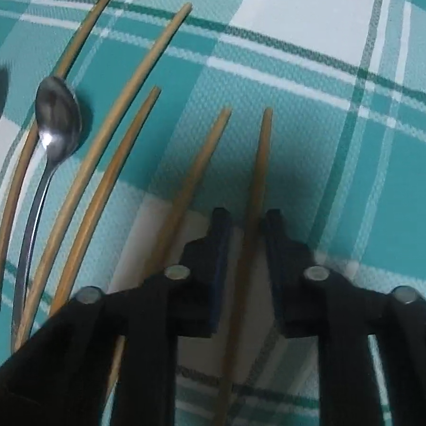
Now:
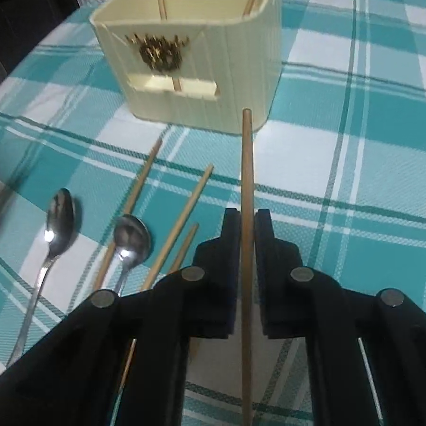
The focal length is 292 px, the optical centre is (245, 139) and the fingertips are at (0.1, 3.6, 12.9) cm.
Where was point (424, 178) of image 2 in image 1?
out of view
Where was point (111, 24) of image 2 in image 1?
out of view
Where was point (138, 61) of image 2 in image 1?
out of view
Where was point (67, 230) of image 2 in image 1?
out of view
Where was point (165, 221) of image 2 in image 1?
[111, 85]
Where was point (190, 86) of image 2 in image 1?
out of view
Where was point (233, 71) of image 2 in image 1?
out of view
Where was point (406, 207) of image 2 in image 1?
out of view
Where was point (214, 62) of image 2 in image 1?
out of view
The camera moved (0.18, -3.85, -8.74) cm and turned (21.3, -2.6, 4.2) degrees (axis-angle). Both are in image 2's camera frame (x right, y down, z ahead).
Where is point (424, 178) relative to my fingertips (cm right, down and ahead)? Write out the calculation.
Match in image 1: out of view, so can't triangulate
Depth ≈ 23.7 cm
Right of the camera ≈ 16.9 cm
Down from the camera ≈ 3.7 cm
From the fingertips = (right, down, depth) − fingertips = (16.9, 3.7, 23.7) − (0.1, 3.6, 12.9) = (16.8, 0.1, 10.8) cm
If I closed now, would that point be between the fingertips? no
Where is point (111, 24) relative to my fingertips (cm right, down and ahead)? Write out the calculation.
Match in image 1: out of view, so can't triangulate
Depth ≈ 21.1 cm
Right of the camera ≈ -11.2 cm
Down from the camera ≈ -9.5 cm
From the fingertips = (right, down, depth) − fingertips = (-11.2, -9.5, 21.1) − (0.1, 3.6, 12.9) = (-11.3, -13.1, 8.2) cm
If I closed now, would that point be between the fingertips? no
